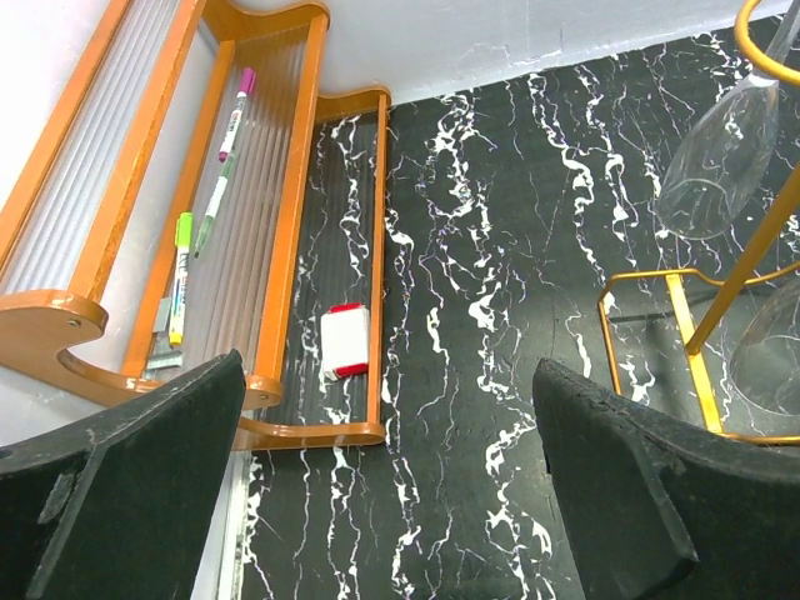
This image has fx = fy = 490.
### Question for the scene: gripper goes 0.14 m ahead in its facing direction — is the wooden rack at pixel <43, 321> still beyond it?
No.

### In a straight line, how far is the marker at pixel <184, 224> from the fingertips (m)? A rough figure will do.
0.38 m.

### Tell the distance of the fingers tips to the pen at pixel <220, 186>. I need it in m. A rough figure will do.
0.39 m.

